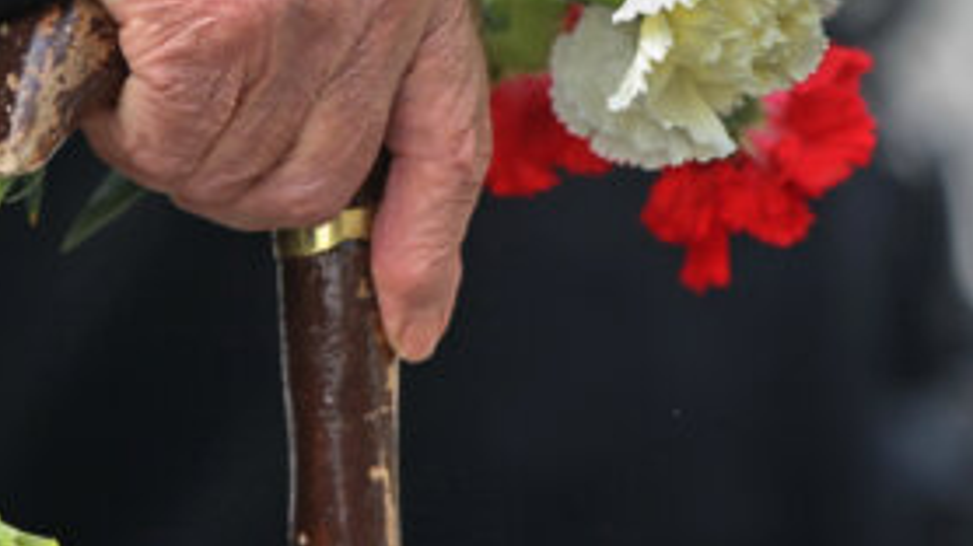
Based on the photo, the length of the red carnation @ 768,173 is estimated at 0.06 meters.
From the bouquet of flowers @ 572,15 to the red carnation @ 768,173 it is 0.06 meters.
